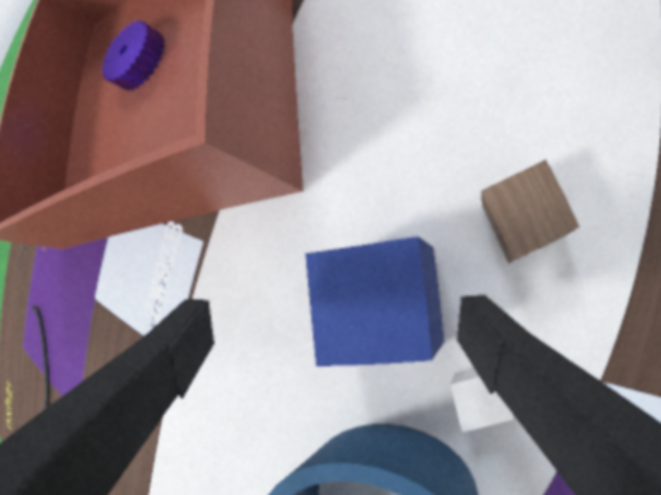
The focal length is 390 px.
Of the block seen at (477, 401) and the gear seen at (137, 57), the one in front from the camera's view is the block.
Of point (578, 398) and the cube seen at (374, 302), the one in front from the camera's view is point (578, 398).
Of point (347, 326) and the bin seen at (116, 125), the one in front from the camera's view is point (347, 326).
